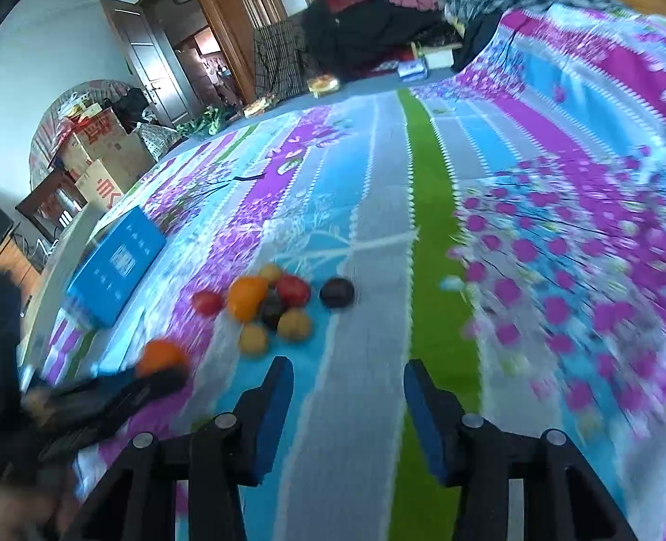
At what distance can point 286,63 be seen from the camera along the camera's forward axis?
57.10 inches

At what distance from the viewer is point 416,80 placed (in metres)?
0.723

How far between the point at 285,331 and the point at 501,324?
0.149 metres

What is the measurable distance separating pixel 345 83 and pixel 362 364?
105.6 cm

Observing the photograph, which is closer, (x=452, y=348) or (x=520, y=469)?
(x=520, y=469)

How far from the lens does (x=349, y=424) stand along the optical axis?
15.3cm

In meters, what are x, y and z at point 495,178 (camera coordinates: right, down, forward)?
(0.172, -0.101, 0.268)

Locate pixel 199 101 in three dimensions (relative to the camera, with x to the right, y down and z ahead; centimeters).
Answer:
(-136.8, -174.0, 240.7)

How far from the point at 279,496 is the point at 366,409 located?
0.251 ft

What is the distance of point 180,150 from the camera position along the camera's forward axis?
3.334 ft

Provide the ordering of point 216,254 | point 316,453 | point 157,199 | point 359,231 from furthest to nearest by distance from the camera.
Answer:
point 157,199 → point 216,254 → point 359,231 → point 316,453

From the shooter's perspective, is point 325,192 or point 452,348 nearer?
point 452,348

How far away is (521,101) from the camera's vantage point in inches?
16.54

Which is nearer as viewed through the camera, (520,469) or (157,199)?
(520,469)

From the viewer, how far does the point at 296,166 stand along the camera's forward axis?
0.448 m

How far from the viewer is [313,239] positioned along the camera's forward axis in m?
0.294

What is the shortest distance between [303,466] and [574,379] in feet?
0.550

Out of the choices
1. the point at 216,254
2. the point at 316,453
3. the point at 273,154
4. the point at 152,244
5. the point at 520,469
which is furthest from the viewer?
the point at 273,154

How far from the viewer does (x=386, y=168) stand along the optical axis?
351 mm

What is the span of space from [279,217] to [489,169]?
0.254 m

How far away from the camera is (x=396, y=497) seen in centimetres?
11.3

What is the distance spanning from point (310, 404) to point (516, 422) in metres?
0.125

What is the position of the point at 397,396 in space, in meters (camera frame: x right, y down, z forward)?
(0.037, 0.073, 0.156)
